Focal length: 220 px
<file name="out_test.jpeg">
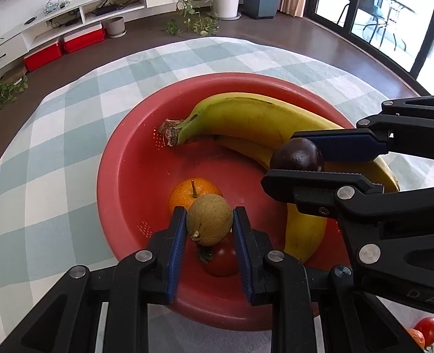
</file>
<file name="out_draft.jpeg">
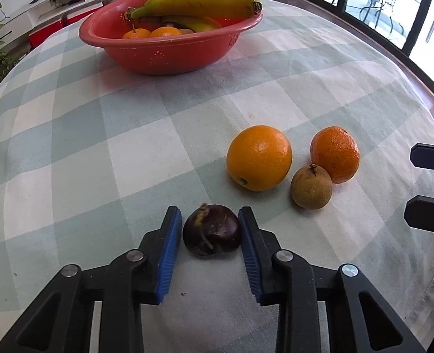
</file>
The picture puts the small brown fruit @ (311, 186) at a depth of 12 cm.
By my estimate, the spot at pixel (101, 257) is 11 cm from the camera.
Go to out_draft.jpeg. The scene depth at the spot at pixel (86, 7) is 119 cm.
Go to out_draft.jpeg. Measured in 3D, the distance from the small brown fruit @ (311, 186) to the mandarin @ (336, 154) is 3 cm.
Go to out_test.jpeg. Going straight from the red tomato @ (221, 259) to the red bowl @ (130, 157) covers 9 cm.
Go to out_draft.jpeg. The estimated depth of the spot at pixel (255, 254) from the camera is 9 cm.
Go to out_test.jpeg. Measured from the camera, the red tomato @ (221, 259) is 13 cm away.
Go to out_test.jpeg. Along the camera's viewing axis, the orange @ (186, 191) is 15 cm out.
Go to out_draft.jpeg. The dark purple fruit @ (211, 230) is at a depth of 10 cm.
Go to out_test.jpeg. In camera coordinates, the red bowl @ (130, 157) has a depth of 14 cm.
